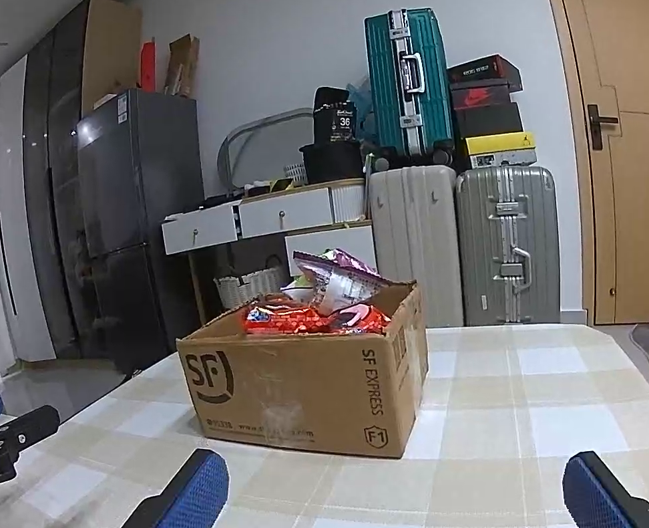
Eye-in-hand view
Which is closer to the camera if you compare the surface at x=369, y=344 and the surface at x=571, y=93? Reply in plain English.
The surface at x=369, y=344 is in front.
Is the surface at x=117, y=309 set back farther from the camera than the surface at x=199, y=426? (Y/N)
Y.
Under 20 feet from the camera, the surface at x=121, y=252? (Y/N)
Y.
I want to know how far the surface at x=149, y=169 is from the camera. I need it in feet. Reply in plain English.
The camera is 6.4 feet from the surface at x=149, y=169.
Would the surface at x=139, y=297 be more than 20 feet from the camera in this shot? (Y/N)
N.
distance the surface at x=121, y=252 and the surface at x=117, y=309
I need it in feet. Reply in plain English.
Straight line: 1.1 feet.
